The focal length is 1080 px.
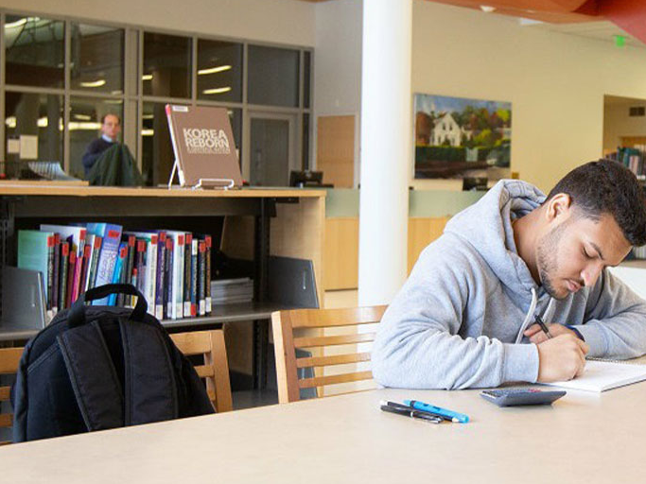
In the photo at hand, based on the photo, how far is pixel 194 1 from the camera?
41.8ft

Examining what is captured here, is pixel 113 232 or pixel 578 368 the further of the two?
pixel 113 232

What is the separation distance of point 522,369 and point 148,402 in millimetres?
669

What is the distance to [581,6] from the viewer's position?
596cm

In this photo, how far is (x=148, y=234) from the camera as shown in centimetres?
379

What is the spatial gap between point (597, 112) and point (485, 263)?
13.6 meters

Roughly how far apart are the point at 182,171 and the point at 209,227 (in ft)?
1.39

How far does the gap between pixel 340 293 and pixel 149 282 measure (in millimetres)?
5127

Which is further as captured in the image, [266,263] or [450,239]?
[266,263]

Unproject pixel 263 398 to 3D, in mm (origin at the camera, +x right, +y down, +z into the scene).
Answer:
(-215, 579, 4062)

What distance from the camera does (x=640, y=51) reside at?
51.0ft

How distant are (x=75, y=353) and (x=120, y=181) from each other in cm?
700

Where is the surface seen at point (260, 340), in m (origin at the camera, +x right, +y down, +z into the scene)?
(-0.23, 0.38, 4.19)

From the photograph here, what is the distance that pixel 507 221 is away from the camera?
2236 mm

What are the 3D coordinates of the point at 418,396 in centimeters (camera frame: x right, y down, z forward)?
(17, 27, 188)

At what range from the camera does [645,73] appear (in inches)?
620

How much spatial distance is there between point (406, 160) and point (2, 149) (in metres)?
7.80

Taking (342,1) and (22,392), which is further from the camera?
(342,1)

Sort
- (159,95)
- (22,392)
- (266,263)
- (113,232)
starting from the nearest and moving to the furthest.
(22,392), (113,232), (266,263), (159,95)

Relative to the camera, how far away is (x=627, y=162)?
13309 millimetres

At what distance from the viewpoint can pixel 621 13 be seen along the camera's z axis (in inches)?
225

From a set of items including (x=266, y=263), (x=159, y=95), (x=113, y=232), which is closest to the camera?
(x=113, y=232)

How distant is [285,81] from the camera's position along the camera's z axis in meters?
13.6
